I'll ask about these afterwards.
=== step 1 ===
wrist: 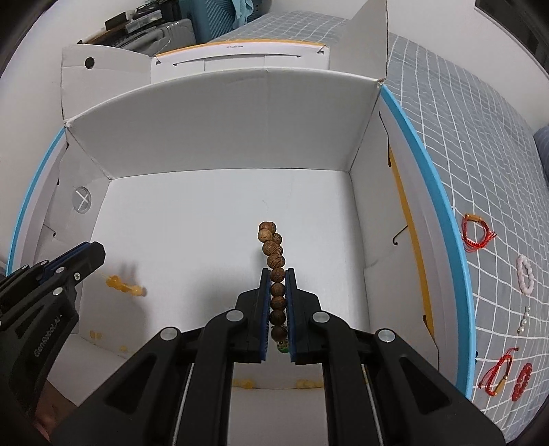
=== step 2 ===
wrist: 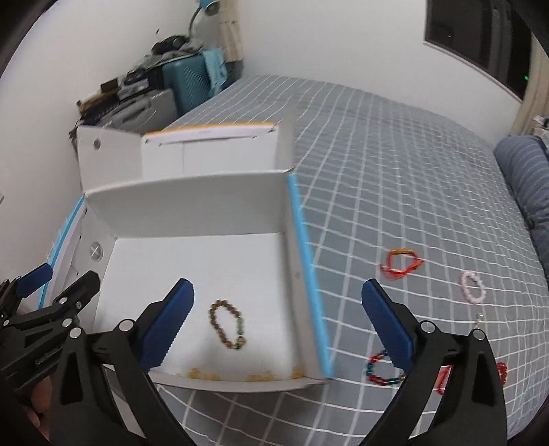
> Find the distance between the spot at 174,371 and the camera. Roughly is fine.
The scene depth at the spot at 174,371 is 0.19 meters.
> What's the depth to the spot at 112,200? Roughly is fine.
Along the camera's viewing axis, the spot at 112,200 is 0.24 meters out.
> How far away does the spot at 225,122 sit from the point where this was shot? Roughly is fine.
The spot at 225,122 lies at roughly 0.66 meters from the camera.
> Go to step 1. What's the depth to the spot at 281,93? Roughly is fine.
The spot at 281,93 appears at a camera distance of 0.14 meters.
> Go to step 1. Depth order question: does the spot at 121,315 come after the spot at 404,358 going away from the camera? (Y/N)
Y
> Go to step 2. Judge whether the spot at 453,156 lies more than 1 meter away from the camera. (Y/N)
N
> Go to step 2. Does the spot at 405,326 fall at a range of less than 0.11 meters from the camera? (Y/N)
Y
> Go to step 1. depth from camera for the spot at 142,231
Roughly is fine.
Judging by eye, the spot at 142,231 is 0.19 meters from the camera.
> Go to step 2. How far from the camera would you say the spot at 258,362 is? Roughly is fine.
The camera sees the spot at 258,362 at a depth of 0.21 meters.
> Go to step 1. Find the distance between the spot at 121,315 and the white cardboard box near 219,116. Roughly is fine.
The real-world distance between the spot at 121,315 and the white cardboard box near 219,116 is approximately 0.22 meters.
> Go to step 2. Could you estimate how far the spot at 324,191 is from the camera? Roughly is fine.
The spot at 324,191 has a depth from the camera of 0.41 meters.
